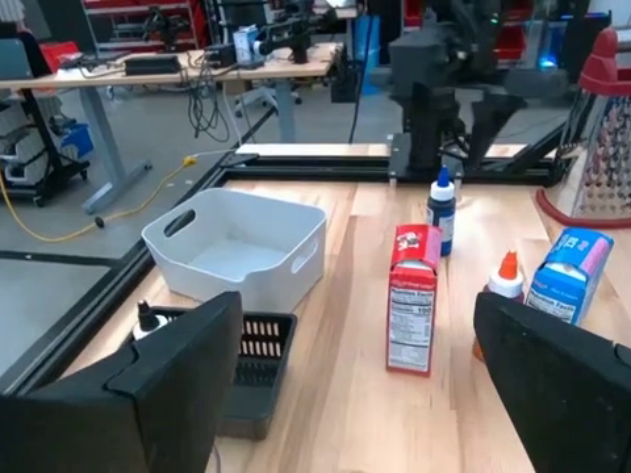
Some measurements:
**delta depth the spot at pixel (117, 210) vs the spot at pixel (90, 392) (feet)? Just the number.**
8.4

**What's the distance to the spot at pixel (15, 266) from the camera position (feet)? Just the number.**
7.1

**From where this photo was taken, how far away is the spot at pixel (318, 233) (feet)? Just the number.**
1.6

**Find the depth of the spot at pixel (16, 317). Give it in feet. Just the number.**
6.0

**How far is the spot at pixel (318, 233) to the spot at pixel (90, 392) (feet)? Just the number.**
1.4

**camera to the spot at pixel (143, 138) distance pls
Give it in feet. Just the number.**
12.2

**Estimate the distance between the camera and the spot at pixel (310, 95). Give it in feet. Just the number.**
14.2

